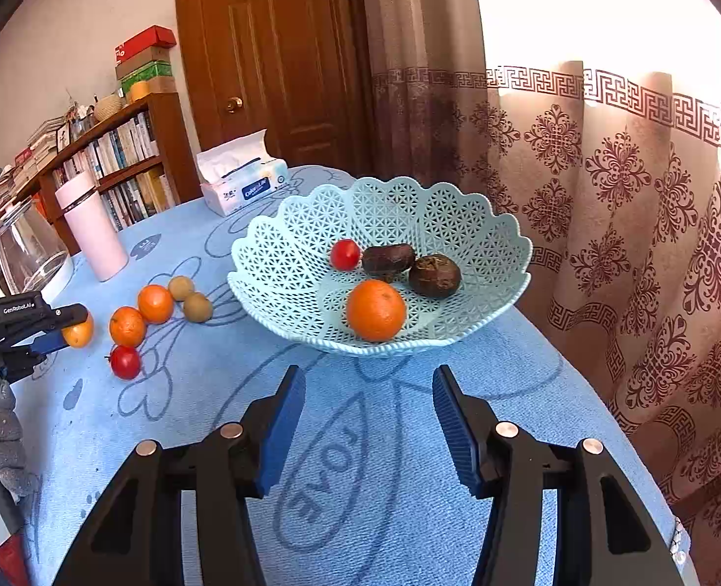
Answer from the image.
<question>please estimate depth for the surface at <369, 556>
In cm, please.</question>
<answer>roughly 9.6 cm</answer>
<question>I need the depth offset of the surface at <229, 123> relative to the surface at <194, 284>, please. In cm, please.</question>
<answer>roughly 79.0 cm</answer>
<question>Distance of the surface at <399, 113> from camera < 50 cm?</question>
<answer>nope</answer>
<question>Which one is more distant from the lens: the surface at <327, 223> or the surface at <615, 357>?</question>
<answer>the surface at <615, 357></answer>
